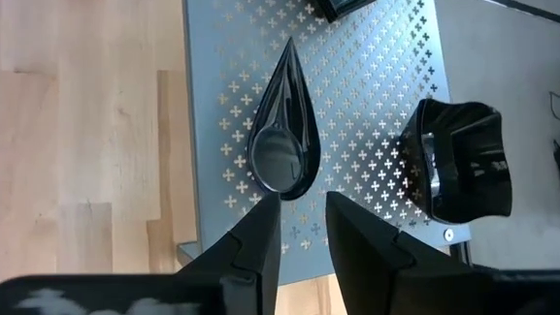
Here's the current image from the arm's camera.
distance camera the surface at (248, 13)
0.214 m or so.
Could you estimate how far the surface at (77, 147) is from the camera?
Estimated at 0.293 m.
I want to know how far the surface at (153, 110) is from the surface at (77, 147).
Roughly 0.079 m in a straight line.
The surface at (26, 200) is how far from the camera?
It's 0.272 m away.
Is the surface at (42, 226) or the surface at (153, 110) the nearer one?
Pretty sure it's the surface at (42, 226).
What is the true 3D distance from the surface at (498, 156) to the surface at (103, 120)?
That's roughly 0.350 m.
